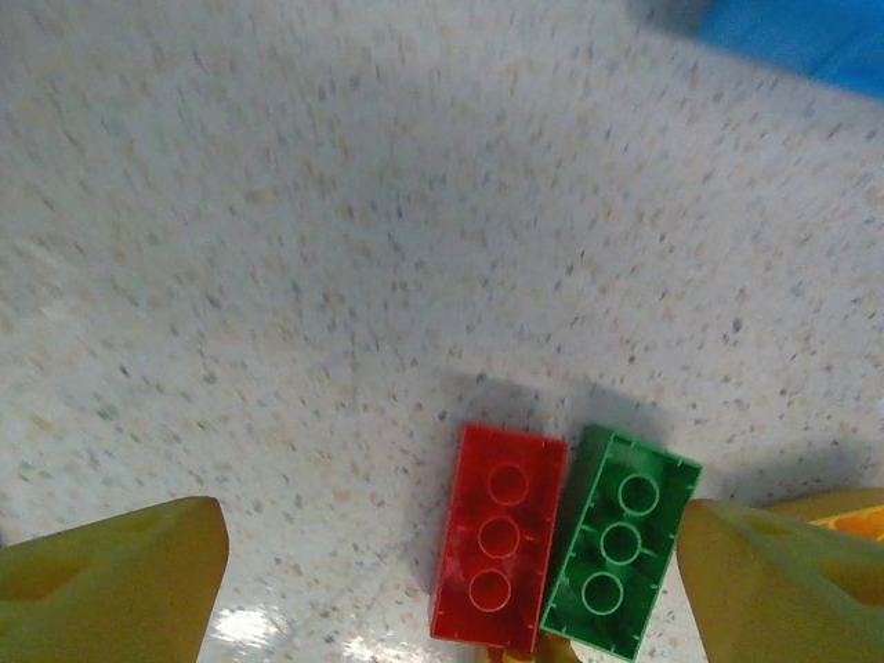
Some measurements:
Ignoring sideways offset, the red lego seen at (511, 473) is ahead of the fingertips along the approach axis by 6.3 cm.
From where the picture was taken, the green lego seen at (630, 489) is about 17.4 cm away.
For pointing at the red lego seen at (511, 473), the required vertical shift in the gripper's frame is down.
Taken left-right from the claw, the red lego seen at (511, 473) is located 1.9 cm to the right.
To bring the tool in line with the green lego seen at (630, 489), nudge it right.
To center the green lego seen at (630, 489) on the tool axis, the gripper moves 5.9 cm to the right and 5.2 cm down.
